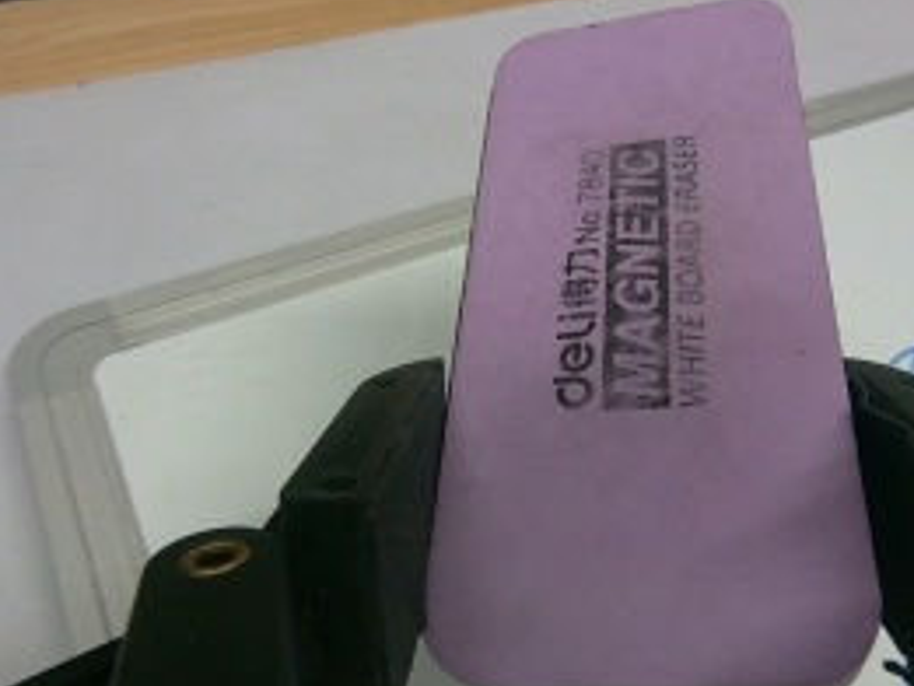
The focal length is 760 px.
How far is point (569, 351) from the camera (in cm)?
8.9
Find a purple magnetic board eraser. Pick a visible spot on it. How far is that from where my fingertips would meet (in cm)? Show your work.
Where the fingertips would meet: pixel (632, 443), depth ≈ 11.4 cm
Purple magnetic board eraser: pixel (653, 575), depth ≈ 7.9 cm
Forward = object depth − fingertip depth = 7.9 − 11.4 = -3.5 cm
Right of the fingertips ≈ -0.1 cm
Down from the fingertips ≈ 1.2 cm
Total distance = √(forward² + right² + down²) = √((-3.5)² + (-0.1)² + 1.2²) = 3.7 cm
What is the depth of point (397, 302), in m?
0.21
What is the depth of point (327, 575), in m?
0.07
